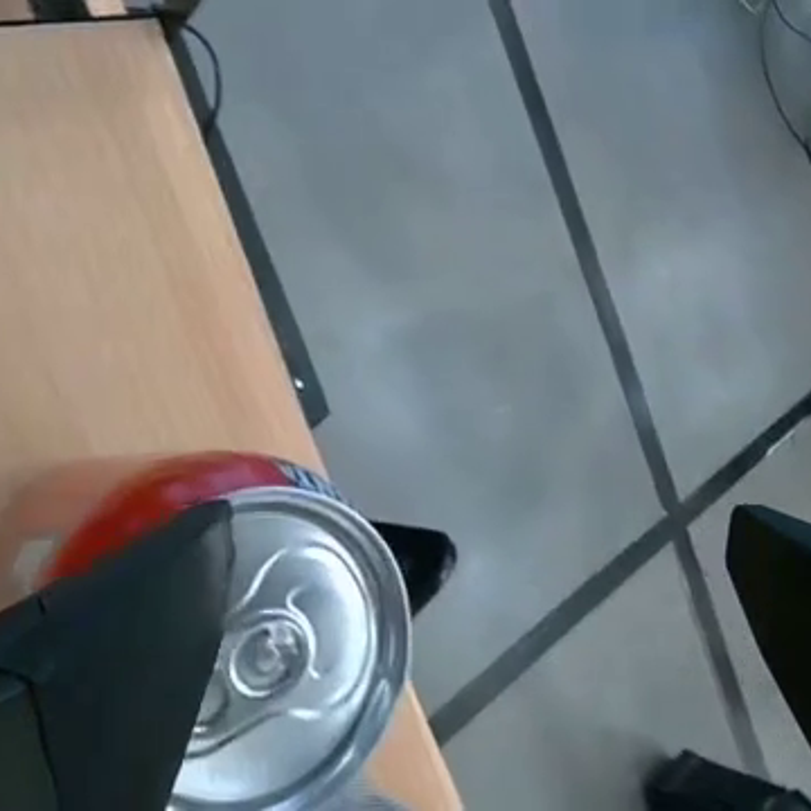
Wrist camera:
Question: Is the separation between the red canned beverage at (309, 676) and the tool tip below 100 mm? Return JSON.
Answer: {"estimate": true}

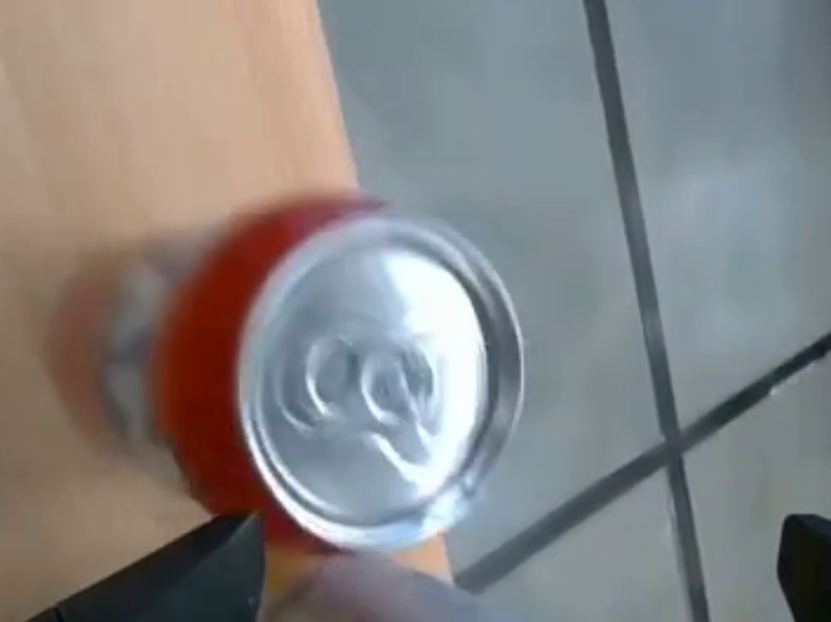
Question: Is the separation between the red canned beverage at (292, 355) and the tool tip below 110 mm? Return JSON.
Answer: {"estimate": true}

